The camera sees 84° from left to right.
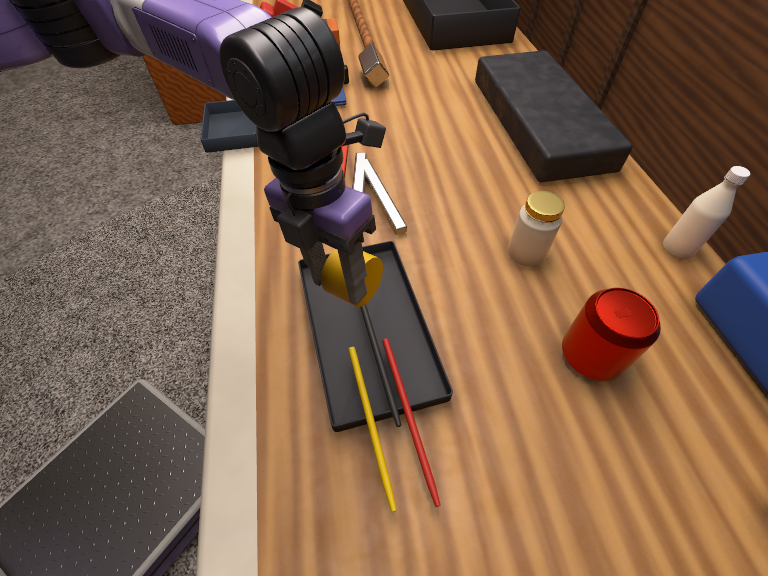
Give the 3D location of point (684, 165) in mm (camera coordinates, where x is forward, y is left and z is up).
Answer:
(2126, -1509, 615)

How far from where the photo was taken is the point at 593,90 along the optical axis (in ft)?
8.907

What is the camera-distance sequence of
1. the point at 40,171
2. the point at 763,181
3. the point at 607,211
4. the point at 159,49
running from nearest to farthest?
1. the point at 159,49
2. the point at 607,211
3. the point at 763,181
4. the point at 40,171

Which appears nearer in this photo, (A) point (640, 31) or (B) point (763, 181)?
(B) point (763, 181)

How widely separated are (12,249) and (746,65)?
351.7cm

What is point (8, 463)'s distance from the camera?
5.082 feet

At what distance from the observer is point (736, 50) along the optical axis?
5.853 feet

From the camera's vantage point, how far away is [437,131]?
1.162 m

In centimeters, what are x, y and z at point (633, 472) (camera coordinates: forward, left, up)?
(63.3, -37.3, -27.6)

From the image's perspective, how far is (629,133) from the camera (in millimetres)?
2463

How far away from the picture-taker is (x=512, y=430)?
67.1cm

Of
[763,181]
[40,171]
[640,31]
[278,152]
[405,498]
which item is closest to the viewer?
[278,152]

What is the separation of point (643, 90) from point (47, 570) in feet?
10.553

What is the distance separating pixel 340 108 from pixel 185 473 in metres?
1.226

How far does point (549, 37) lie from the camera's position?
3.102 meters

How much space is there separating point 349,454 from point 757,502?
59.2cm

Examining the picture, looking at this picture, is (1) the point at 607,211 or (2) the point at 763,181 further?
(2) the point at 763,181

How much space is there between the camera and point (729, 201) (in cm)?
76.9

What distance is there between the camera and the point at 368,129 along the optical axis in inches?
16.68

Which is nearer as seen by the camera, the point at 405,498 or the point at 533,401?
the point at 405,498

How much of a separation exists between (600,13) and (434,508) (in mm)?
3022

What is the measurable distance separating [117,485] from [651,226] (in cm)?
165.9

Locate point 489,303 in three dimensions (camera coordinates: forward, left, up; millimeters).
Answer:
(818, -204, -30)
